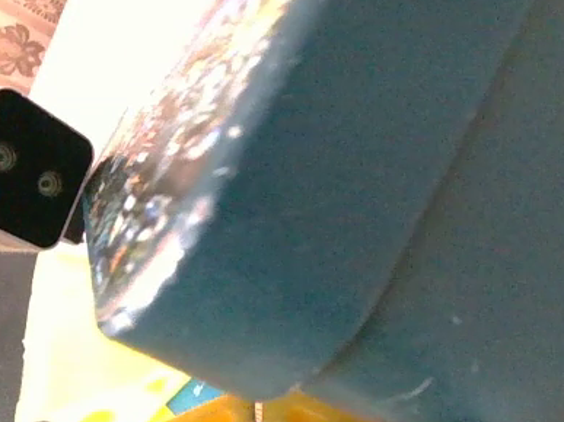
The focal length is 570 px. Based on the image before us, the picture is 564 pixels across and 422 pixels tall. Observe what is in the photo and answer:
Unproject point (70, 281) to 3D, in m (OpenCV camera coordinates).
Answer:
(-0.042, 0.014, 0.110)

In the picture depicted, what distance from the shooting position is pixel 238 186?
0.048 meters

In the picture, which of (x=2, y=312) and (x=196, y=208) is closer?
(x=196, y=208)

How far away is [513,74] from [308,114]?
0.020m

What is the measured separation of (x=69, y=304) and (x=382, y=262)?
75 millimetres

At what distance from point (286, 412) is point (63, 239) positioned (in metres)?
0.130

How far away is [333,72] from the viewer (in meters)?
0.048

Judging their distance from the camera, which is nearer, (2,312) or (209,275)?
(209,275)

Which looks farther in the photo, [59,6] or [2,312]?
[59,6]

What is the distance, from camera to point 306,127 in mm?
48

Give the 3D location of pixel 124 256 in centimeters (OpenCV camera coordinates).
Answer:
(-1.7, 0.5, 6.1)

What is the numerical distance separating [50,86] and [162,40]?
23.1cm

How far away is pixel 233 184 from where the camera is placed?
0.048 meters

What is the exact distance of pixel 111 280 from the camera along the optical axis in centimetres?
6.1

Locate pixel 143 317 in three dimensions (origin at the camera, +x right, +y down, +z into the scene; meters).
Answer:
(-0.013, 0.010, 0.052)

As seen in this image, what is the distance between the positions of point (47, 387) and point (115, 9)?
46.1 cm

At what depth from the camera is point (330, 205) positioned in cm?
5.0

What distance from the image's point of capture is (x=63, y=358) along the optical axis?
0.101 metres

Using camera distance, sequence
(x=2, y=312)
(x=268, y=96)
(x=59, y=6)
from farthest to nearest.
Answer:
1. (x=59, y=6)
2. (x=2, y=312)
3. (x=268, y=96)

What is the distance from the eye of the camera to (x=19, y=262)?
118 millimetres

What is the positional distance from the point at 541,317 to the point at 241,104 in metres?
0.036

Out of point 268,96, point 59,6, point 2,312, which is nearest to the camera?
point 268,96

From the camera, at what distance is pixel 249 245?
0.163 feet
